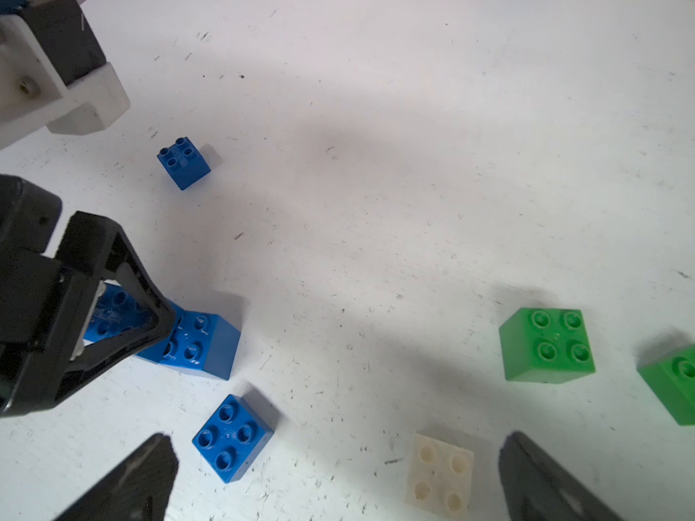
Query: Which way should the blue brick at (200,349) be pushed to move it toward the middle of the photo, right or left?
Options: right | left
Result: right
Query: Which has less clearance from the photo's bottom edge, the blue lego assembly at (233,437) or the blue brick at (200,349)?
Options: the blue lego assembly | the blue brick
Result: the blue lego assembly
